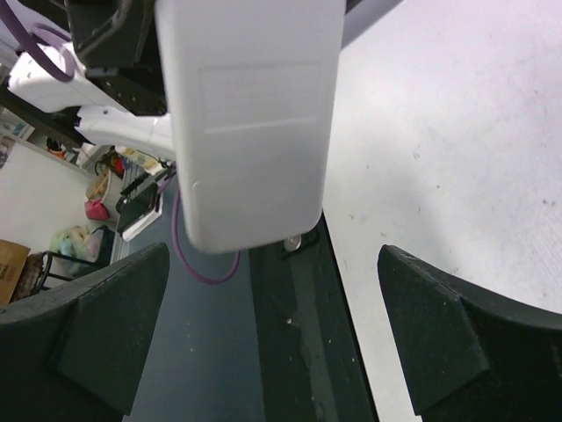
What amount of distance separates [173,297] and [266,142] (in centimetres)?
54.9

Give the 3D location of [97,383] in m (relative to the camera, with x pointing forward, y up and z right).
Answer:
(0.092, -0.047, -0.049)

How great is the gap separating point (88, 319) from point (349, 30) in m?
0.668

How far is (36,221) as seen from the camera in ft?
7.893

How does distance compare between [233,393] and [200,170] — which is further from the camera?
[233,393]

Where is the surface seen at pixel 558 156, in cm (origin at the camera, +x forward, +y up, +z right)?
(31.4, 4.9, 25.6)

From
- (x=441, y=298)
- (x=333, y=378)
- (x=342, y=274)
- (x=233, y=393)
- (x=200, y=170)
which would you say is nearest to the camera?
(x=441, y=298)

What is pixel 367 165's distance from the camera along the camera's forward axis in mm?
456

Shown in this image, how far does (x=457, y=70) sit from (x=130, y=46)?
42.4 cm

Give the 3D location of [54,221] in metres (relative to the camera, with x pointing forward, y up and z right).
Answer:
(2.494, -0.082, -1.633)

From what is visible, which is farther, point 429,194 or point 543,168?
point 429,194

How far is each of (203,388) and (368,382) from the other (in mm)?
252

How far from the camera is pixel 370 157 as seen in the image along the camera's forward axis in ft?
1.503

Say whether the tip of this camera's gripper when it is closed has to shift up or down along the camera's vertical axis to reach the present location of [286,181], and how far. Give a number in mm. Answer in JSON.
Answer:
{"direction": "up", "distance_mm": 30}

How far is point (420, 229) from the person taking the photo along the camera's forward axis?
37.2cm

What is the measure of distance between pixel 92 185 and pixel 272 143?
2969 mm

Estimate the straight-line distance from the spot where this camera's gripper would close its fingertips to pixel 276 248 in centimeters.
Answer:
35.1

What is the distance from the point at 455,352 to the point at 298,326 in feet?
1.152

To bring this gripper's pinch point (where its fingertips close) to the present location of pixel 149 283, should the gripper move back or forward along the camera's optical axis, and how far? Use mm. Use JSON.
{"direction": "back", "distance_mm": 21}

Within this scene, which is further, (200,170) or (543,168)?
(543,168)

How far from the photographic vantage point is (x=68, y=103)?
394mm

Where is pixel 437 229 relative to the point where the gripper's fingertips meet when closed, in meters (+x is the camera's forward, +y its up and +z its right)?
(0.210, -0.001, 0.168)

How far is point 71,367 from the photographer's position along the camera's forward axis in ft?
0.264

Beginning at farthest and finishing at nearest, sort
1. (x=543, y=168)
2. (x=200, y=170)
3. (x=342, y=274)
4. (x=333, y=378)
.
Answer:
(x=342, y=274)
(x=333, y=378)
(x=543, y=168)
(x=200, y=170)

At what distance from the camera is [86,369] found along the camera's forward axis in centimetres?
8.7

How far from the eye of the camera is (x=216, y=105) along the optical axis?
0.391 feet

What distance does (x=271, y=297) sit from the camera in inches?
18.41
